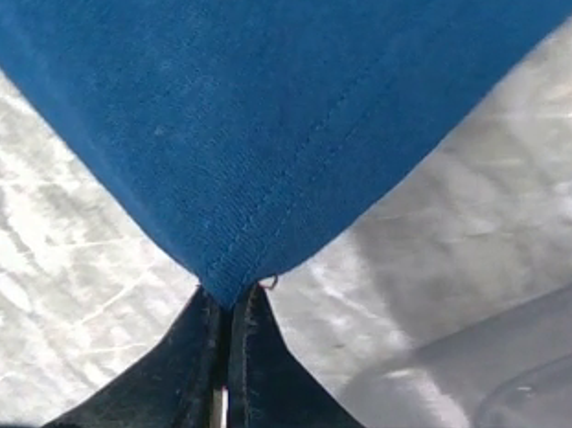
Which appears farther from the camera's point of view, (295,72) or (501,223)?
(501,223)

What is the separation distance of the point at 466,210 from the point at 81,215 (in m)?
0.111

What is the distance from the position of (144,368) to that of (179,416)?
1.8 centimetres

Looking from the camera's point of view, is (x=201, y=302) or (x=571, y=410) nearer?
(x=201, y=302)

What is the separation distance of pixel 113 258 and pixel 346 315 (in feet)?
0.243

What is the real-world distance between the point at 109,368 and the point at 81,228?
5.5cm

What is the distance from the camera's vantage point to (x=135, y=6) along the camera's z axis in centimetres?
17.1

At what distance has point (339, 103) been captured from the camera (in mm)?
178

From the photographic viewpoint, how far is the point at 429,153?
0.626ft

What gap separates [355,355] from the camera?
0.234 metres

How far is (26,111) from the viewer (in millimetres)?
196

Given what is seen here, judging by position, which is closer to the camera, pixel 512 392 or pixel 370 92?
pixel 370 92

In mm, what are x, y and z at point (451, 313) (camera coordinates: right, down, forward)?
(50, 30, 223)

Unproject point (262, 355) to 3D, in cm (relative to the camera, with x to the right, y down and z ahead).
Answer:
(-0.3, 2.0, 10.3)

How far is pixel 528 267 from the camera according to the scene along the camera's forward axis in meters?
0.214

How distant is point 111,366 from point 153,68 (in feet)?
0.368

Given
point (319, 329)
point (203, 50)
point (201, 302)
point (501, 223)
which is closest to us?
point (201, 302)

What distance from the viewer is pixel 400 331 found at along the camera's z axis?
0.748 feet

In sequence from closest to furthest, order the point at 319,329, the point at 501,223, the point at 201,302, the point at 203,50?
the point at 201,302, the point at 203,50, the point at 501,223, the point at 319,329

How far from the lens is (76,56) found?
0.585 feet

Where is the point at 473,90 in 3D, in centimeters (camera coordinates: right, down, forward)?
(4.7, -3.1, 18.4)

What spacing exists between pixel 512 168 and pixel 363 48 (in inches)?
2.20

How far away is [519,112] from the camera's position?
190mm
